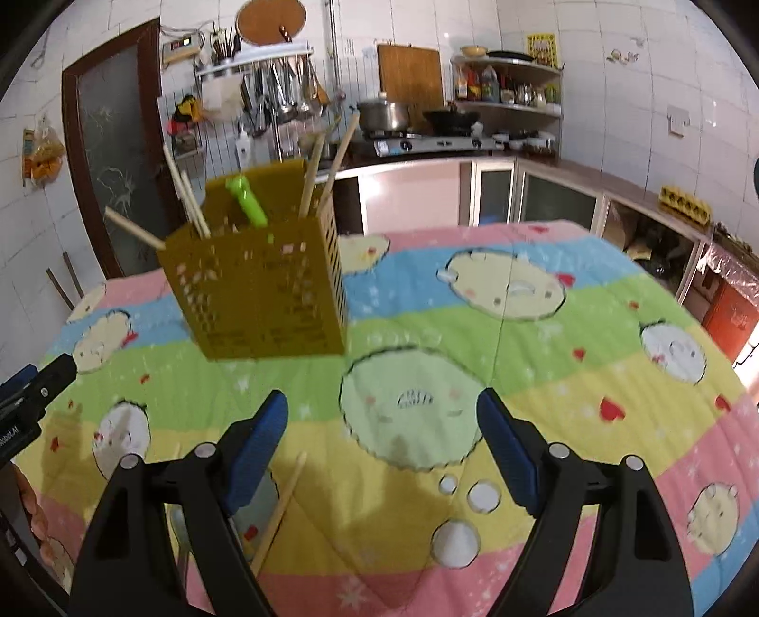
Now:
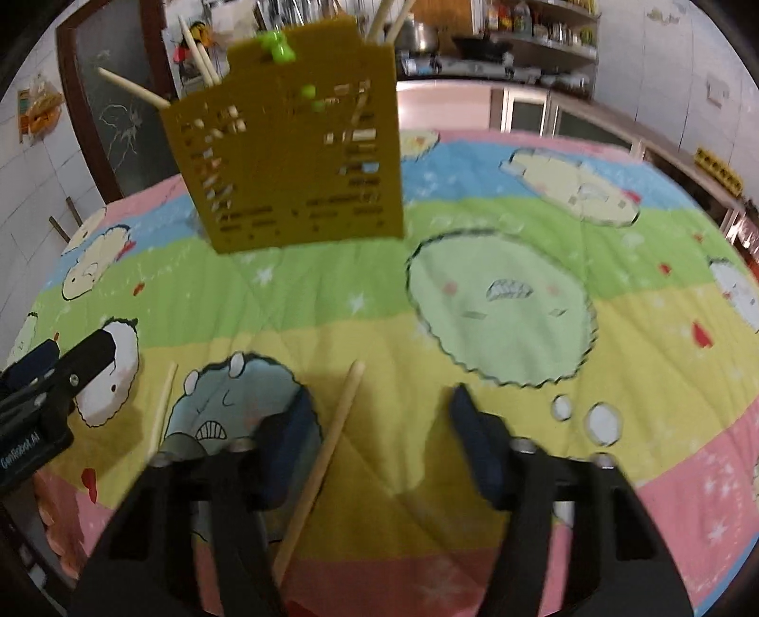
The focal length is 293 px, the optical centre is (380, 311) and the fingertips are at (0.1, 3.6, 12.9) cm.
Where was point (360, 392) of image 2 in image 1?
[303, 472]
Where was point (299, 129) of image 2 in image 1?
[260, 278]
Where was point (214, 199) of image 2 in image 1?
[201, 321]
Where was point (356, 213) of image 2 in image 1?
[307, 338]
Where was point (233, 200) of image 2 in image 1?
[216, 324]
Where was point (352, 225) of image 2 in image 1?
[305, 346]
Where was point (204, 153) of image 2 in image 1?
[192, 288]
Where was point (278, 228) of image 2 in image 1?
[251, 347]
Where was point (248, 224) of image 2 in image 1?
[229, 342]
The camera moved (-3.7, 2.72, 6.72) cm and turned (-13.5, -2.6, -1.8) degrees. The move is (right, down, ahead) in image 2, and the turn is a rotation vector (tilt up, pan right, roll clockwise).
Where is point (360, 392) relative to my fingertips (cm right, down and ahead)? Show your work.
Match in image 1: (303, 472)
Lens distortion: too large to triangulate
Depth ≈ 12.7 cm
Right of the camera = (x - centre x) * depth / focal length = (360 - 380) * 12.7 / 293 = -0.9 cm
Down from the camera = (y - centre y) * depth / focal length = (392 - 311) * 12.7 / 293 = 3.5 cm
From the fingertips = (right, down, depth) - fingertips = (-0.9, 3.5, 12.7) - (0.1, 3.6, 12.9) = (-1.0, -0.1, -0.2) cm
Between the fingers? yes
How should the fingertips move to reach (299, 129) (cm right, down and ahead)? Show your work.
Match in image 1: (260, 278)
Lens distortion: too large to triangulate
Depth ≈ 13.9 cm
Right of the camera ≈ -4.6 cm
Down from the camera ≈ -10.4 cm
From the fingertips = (right, down, depth) - fingertips = (-4.6, -10.4, 13.9) - (0.1, 3.6, 12.9) = (-4.7, -14.0, 1.0) cm
Between the fingers? no
